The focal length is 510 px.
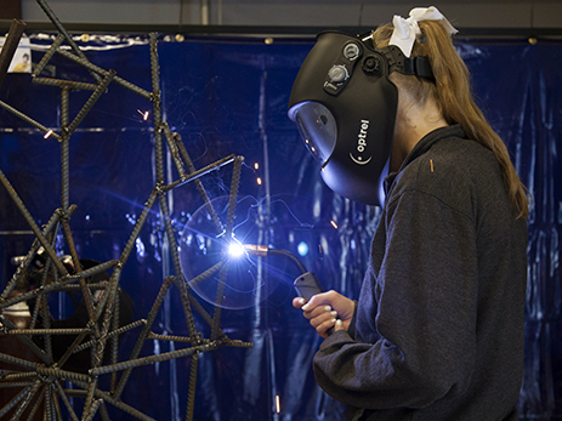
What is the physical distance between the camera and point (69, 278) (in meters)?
1.37

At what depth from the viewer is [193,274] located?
193 cm

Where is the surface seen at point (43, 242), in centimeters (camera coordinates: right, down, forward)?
(-66, 9, 140)

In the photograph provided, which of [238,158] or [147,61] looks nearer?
[238,158]

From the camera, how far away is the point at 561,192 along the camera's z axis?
2.52 meters

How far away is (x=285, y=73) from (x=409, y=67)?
1.38 meters

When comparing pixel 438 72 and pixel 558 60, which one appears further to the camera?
pixel 558 60

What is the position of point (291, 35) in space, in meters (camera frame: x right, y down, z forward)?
(0.05, -0.82, 2.42)

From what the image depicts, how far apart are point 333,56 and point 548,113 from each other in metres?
1.79

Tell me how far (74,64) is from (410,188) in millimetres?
1910

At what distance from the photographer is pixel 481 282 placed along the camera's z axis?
0.95 meters

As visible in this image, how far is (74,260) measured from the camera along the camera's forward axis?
141cm

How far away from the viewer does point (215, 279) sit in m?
1.73

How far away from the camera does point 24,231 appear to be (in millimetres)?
2263

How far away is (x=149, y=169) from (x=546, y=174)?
1884mm

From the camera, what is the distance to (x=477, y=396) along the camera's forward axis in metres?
0.97

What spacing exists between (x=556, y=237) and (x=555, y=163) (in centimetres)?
36

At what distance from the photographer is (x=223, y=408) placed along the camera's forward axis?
7.81 feet

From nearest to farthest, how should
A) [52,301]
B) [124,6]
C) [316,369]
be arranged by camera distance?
[316,369] < [52,301] < [124,6]

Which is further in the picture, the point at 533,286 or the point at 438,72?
the point at 533,286

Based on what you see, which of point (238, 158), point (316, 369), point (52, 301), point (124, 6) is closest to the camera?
point (316, 369)

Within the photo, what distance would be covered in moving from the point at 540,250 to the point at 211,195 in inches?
63.0

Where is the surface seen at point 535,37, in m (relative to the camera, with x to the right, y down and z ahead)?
(1.22, -0.83, 2.49)
